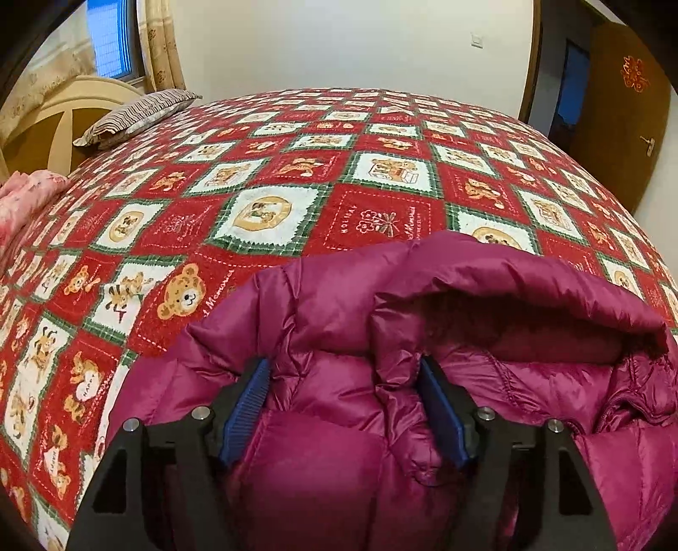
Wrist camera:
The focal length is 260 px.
Does the surface at (473, 163) or the surface at (379, 361) sit farther from the camera? Answer: That would be the surface at (473, 163).
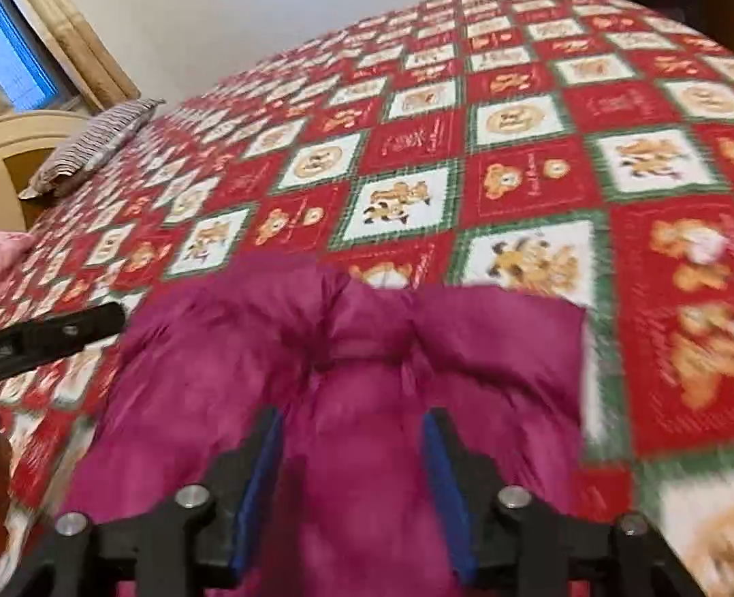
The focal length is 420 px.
Does the surface at (624, 441) or the surface at (265, 75) sit farther from the camera? Answer: That would be the surface at (265, 75).
